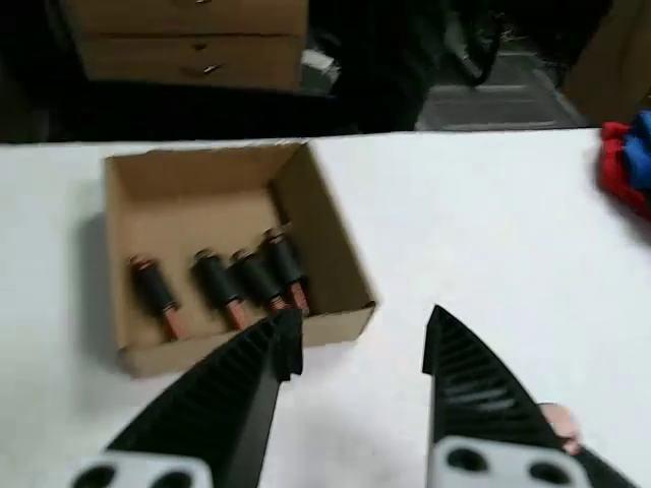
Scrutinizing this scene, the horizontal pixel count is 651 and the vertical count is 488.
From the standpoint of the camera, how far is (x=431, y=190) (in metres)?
0.441

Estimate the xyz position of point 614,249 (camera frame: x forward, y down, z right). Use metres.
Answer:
(0.420, 0.006, 0.263)

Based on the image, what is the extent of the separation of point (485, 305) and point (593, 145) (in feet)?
0.887

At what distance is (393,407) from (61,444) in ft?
0.660

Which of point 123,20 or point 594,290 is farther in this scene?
point 123,20

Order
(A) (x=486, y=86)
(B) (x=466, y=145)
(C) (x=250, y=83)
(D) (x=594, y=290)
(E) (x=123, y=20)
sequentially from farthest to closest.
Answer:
(A) (x=486, y=86), (C) (x=250, y=83), (E) (x=123, y=20), (B) (x=466, y=145), (D) (x=594, y=290)

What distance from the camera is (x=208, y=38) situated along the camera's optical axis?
1.134 m

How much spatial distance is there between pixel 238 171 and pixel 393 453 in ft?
0.804

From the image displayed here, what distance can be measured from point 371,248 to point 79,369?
22.9 cm

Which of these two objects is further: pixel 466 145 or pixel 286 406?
pixel 466 145

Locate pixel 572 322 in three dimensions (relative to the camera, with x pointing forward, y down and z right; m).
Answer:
(0.368, 0.064, 0.196)

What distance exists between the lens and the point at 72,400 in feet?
0.916

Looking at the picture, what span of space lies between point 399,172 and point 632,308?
23.0cm

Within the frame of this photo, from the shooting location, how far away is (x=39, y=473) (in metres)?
0.253

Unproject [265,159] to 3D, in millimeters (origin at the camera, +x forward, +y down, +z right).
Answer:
(383, -70, -51)

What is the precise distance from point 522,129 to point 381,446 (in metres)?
1.808

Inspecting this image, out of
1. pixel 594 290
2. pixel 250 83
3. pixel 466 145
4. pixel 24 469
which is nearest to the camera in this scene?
pixel 24 469

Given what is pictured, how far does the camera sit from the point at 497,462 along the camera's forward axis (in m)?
0.074

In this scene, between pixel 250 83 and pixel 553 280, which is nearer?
pixel 553 280

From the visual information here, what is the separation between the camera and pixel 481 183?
0.456 m

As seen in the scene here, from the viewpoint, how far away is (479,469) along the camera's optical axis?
7.6cm

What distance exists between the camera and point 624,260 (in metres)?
0.412

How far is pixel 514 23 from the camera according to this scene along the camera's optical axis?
2390 millimetres
